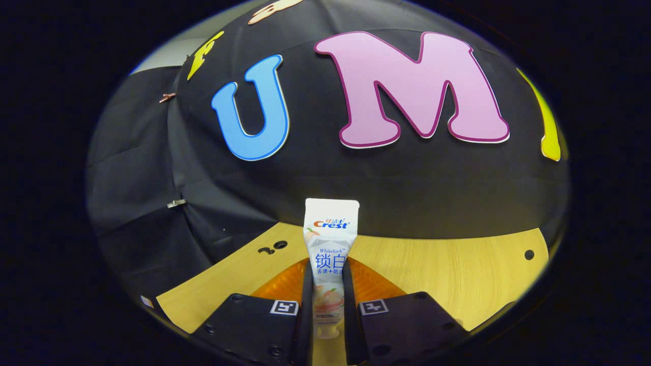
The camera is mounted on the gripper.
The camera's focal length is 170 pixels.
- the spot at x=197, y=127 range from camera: 50.3 centimetres
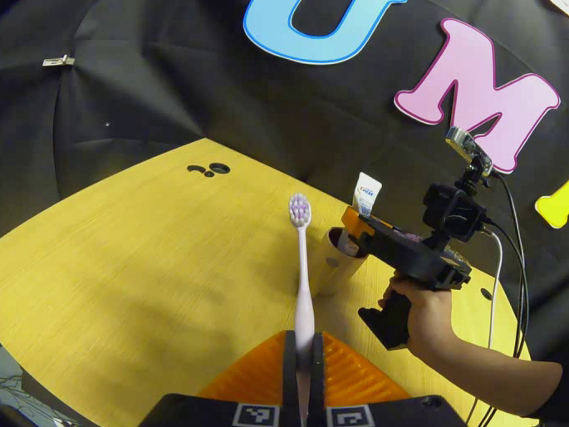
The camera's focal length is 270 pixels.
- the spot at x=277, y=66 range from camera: 49.5 centimetres
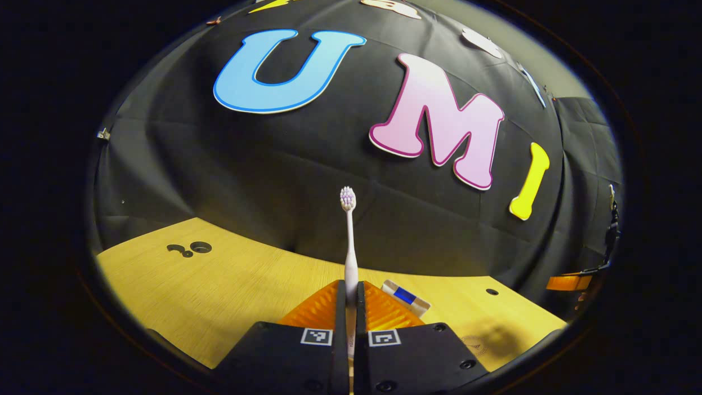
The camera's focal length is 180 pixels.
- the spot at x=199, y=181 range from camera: 30.7 centimetres
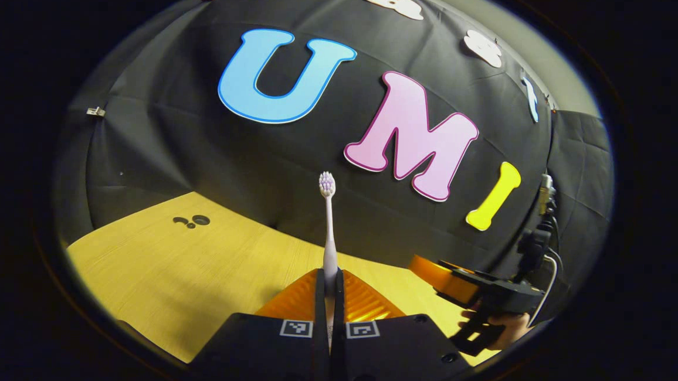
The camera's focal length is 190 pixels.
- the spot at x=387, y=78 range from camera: 36.9 centimetres
